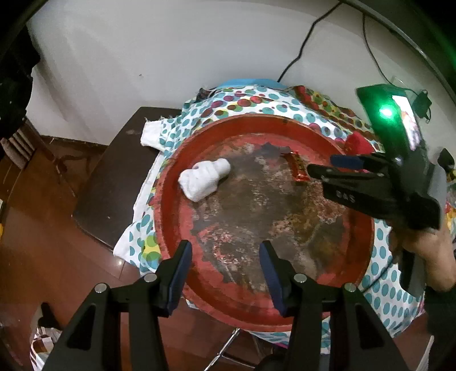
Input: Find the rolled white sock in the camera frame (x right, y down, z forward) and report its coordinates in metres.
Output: (-0.026, -0.025, 0.215)
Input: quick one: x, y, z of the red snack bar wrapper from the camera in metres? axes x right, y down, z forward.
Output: (0.113, -0.044, 0.253)
